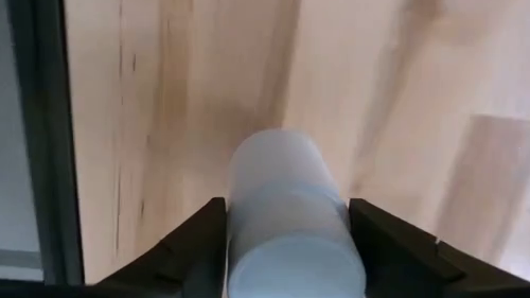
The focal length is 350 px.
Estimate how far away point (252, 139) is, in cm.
14.2
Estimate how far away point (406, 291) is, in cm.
7.1
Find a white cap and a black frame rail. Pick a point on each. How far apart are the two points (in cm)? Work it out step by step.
White cap: at (292, 280), depth ≈ 7.8 cm
Black frame rail: at (43, 120), depth ≈ 15.4 cm
Offset in the image plane ≈ 11.4 cm
Depth offset = 15.4 − 7.8 = 7.6 cm
Straight-line distance = √(offset in the image plane² + depth offset²) = √(11.4² + 7.6²) = 13.7 cm
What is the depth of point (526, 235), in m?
0.188
